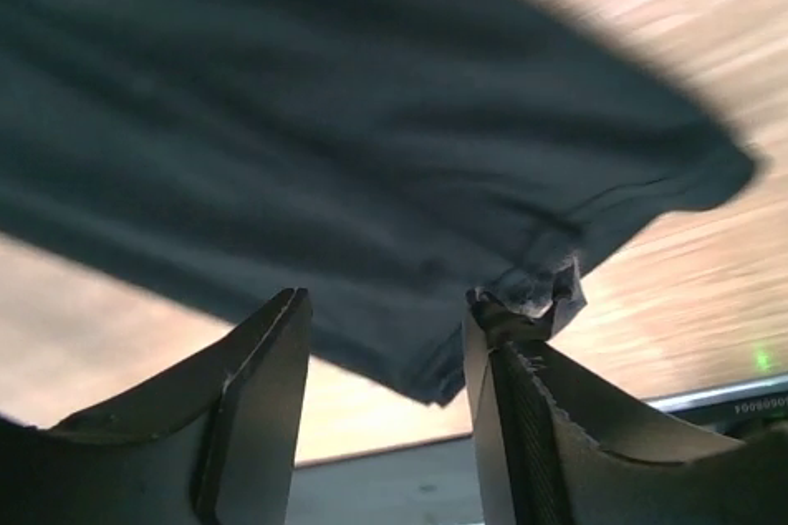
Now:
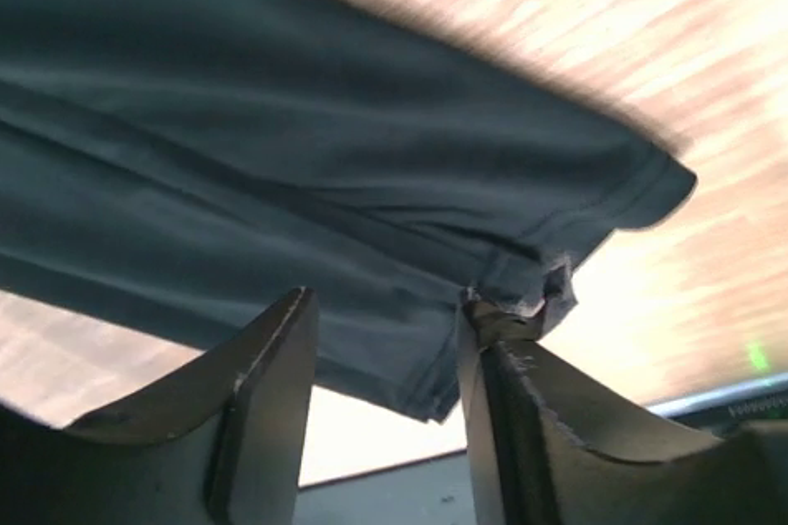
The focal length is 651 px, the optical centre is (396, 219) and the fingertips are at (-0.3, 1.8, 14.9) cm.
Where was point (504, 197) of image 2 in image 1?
[557, 169]
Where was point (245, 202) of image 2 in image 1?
[282, 156]
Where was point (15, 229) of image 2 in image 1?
[19, 165]
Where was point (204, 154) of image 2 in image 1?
[246, 99]
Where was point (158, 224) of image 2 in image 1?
[181, 173]
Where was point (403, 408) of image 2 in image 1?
[406, 389]
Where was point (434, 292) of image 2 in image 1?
[469, 265]
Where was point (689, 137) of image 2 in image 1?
[756, 121]
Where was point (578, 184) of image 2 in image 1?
[644, 160]
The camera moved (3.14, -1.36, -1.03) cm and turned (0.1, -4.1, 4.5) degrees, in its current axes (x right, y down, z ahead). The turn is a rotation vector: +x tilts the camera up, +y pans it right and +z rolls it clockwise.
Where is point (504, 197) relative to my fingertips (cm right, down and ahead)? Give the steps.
In image 1: (557, 169)
Lens distortion: small
Without the rotation = (557, 169) rotated by (-0.1, 4.1, -4.5) degrees = (603, 155)
Shift in x = 603 − 504 = 99 px
Pixels from centre = 603 − 396 = 207 px
Depth = (focal length × move right − pixels from centre × move ahead) / shift = (651 × 3.14 − 207 × (-1.03)) / 99 = (2044.14 − (-213.21)) / 99 = 2257.35 / 99 = 22.8 cm
Right of the camera = (x − centre x) × depth / focal length = (504 − 396) × 22.8 / 651 = 3.8 cm
Down from the camera = (y − centre y) × depth / focal length = (197 − 219) × 22.8 / 651 = -0.8 cm
From the fingertips = (right, down, depth) − fingertips = (3.8, -0.8, 22.8) − (-0.3, 1.8, 14.9) = (4.1, -2.6, 7.9) cm
If I closed now, would that point be between the fingertips? no
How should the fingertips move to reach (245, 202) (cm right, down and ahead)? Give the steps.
In image 1: (282, 156)
Lens distortion: small
Without the rotation = (282, 156) rotated by (-0.1, 4.1, -4.5) degrees = (325, 165)
Shift in x = 325 − 245 = 80 px
Pixels from centre = 325 − 396 = -71 px
Depth = (focal length × move right − pixels from centre × move ahead) / shift = (651 × 3.14 − (-71) × (-1.03)) / 80 = (2044.14 − 73.13) / 80 = 1971.01 / 80 = 24.6 cm
Right of the camera = (x − centre x) × depth / focal length = (245 − 396) × 24.6 / 651 = -5.7 cm
Down from the camera = (y − centre y) × depth / focal length = (202 − 219) × 24.6 / 651 = -0.6 cm
From the fingertips = (right, down, depth) − fingertips = (-5.7, -0.6, 24.6) − (-0.3, 1.8, 14.9) = (-5.4, -2.4, 9.7) cm
If I closed now, would that point be between the fingertips? no
